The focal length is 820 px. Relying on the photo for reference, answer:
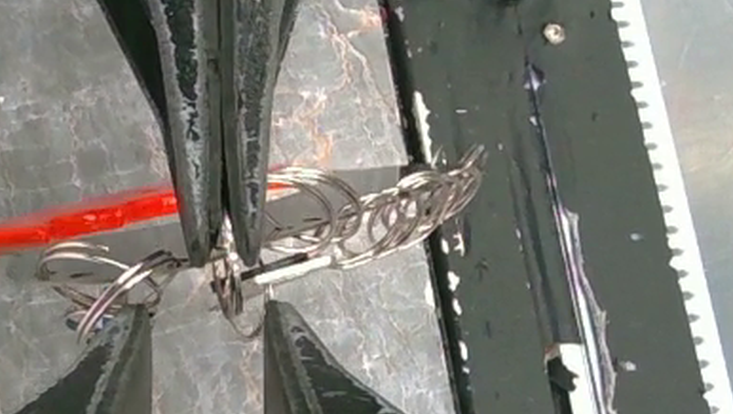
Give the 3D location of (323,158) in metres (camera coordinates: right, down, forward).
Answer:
(-0.022, -0.024, 0.404)

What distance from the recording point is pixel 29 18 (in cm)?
38.4

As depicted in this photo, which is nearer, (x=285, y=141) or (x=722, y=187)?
(x=285, y=141)

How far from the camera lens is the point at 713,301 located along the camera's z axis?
0.435 meters

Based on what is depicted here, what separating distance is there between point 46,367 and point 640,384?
280mm

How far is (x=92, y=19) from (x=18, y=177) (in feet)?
0.286

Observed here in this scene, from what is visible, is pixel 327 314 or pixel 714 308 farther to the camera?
pixel 714 308

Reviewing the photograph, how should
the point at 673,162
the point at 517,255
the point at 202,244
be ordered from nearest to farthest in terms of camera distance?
the point at 202,244 < the point at 517,255 < the point at 673,162

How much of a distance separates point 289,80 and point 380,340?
134 millimetres

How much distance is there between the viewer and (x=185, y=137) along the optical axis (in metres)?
0.126

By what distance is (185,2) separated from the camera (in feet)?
0.393

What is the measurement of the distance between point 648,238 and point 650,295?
28 millimetres

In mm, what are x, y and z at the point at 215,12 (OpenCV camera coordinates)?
(-23, -29, 122)

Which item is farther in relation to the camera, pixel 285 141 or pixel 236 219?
pixel 285 141

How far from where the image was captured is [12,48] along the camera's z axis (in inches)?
14.94

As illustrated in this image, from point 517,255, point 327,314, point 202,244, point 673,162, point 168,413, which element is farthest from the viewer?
point 673,162

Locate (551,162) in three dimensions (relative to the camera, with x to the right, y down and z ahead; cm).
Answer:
(8.8, -2.2, 43.0)

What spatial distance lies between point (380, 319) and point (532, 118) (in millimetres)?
129

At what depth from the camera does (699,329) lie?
43.0cm

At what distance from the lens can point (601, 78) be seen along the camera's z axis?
444 millimetres

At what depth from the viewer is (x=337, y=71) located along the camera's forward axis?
41.6cm

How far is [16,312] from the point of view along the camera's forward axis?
35.6 cm

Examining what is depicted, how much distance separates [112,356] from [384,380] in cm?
29.0
